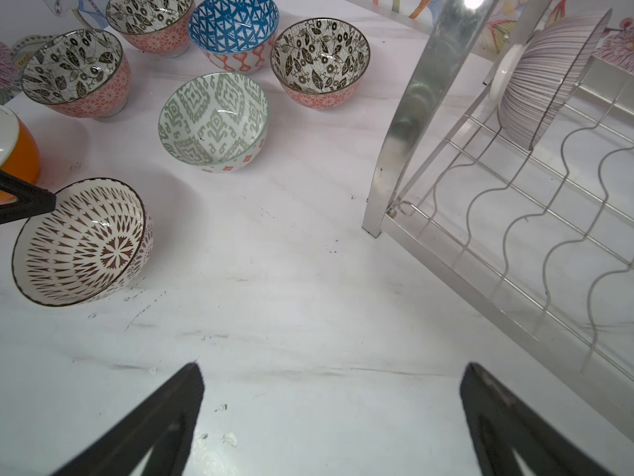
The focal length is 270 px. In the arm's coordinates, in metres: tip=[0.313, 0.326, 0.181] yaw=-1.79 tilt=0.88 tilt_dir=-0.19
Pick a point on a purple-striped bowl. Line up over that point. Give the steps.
Purple-striped bowl: at (547, 78)
Going straight down, the gripper lands at: (333, 359)
Offset right in the image ≈ 0.177 m
Offset up in the image ≈ 0.194 m
Image right, in the arm's axes = (cos(yaw), sin(yaw)) = (cos(-1.79), sin(-1.79)) = (-0.217, -0.976)
Image up, in the arm's axes = (-sin(yaw), cos(yaw)) = (0.976, -0.217)
Move = offset right * image right + offset up * image up = 0.177 * (-0.217, -0.976) + 0.194 * (0.976, -0.217) = (0.151, -0.215) m
Target = tip + move = (0.313, 0.326) + (0.151, -0.215) = (0.464, 0.111) m
Length of the move = sqrt(0.151^2 + (-0.215)^2) = 0.263 m
Already lined up (within 0.02 m)? 0.263 >= 0.02, so no
